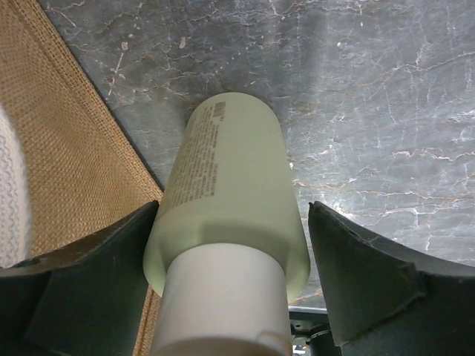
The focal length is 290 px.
how much further forward from fingertips to the bag at <52, 133>
A. 13.5 cm B. 4.2 cm C. 2.4 cm D. 7.6 cm
B
how far left or right do the fingers have to go to be in line with the bag at <52, 133>
A. right 10.3 cm B. left 10.3 cm
B
